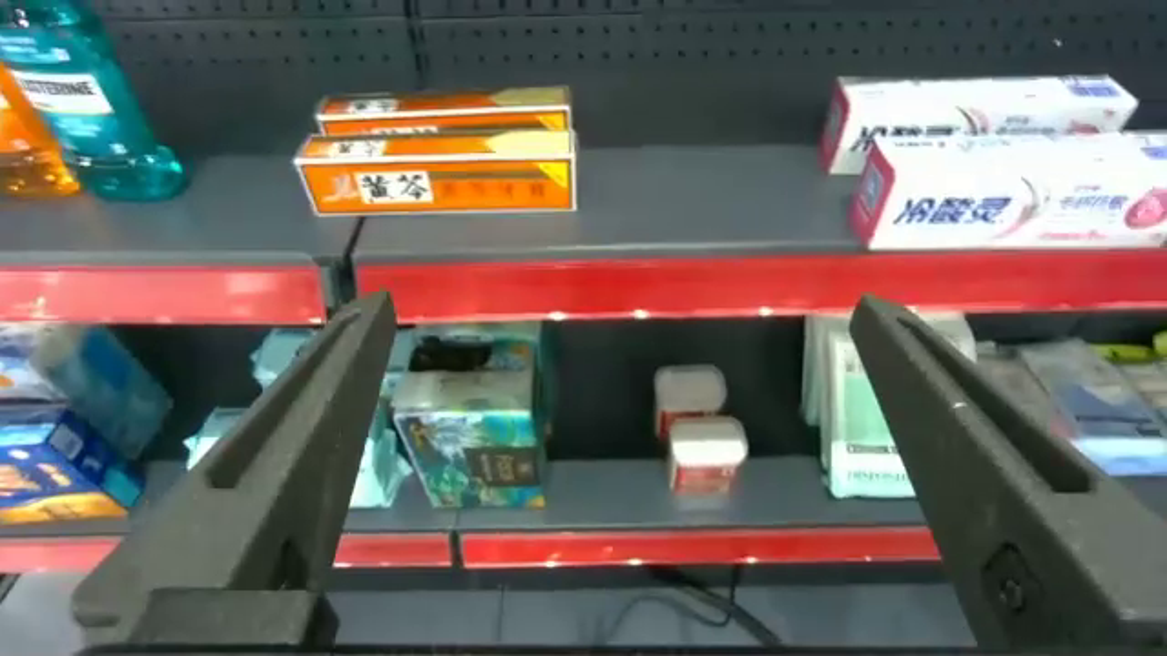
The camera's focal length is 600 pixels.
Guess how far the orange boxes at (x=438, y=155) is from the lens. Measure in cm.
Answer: 39.5 centimetres.
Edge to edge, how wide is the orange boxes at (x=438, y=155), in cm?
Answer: 5.0 centimetres.
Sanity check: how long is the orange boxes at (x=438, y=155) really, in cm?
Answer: 18.4 centimetres.
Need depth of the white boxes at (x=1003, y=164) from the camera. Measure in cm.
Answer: 34.5 centimetres.
